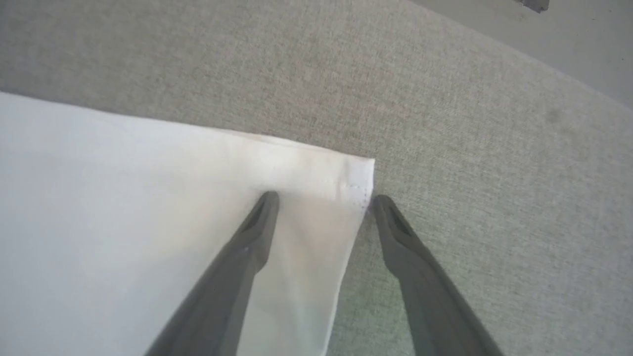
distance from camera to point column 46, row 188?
0.089 meters
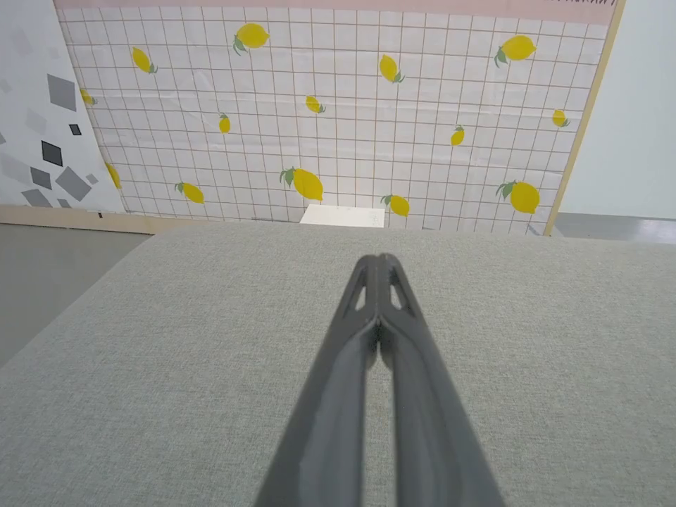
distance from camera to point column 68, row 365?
0.278 meters
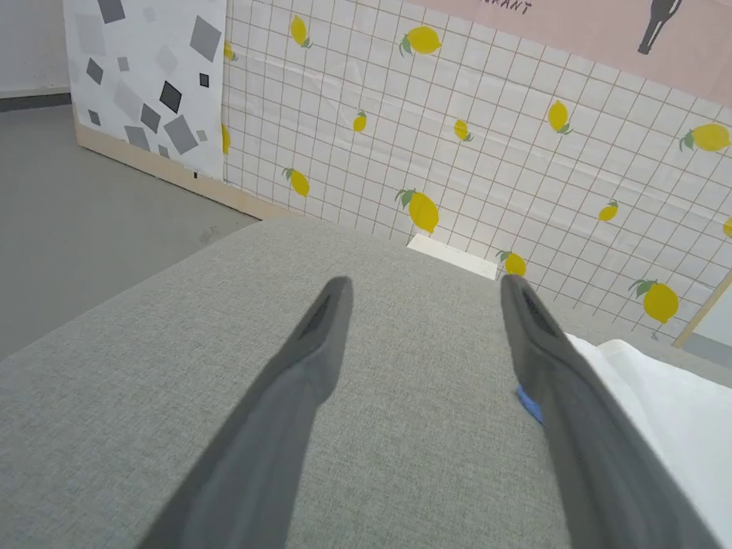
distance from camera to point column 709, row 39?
0.550 meters
